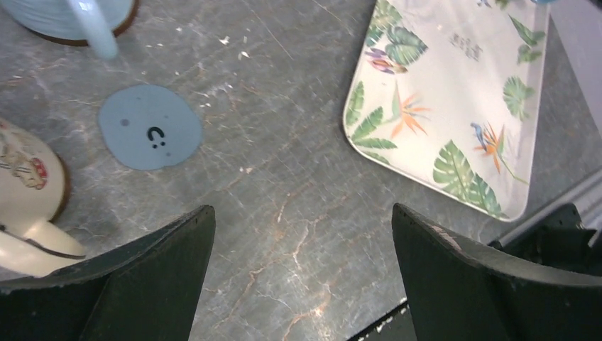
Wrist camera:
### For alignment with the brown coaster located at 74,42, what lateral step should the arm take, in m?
left: 0.206

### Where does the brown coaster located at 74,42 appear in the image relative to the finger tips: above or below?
Above

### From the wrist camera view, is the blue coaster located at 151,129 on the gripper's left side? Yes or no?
Yes

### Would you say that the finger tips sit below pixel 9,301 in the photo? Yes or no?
No

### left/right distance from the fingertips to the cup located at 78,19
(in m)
left: 0.155

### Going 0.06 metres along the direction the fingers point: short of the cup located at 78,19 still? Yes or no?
Yes

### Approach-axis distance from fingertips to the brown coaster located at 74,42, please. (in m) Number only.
0.185

